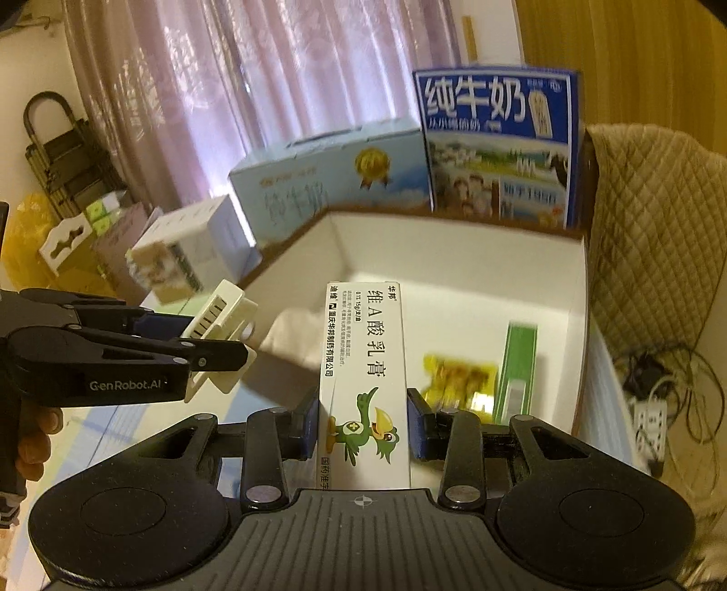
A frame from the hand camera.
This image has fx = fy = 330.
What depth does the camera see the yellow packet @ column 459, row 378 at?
33.0 centimetres
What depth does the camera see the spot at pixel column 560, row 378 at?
31.4 centimetres
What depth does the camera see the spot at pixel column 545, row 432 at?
7.7 centimetres
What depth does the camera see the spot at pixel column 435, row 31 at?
88.2 centimetres
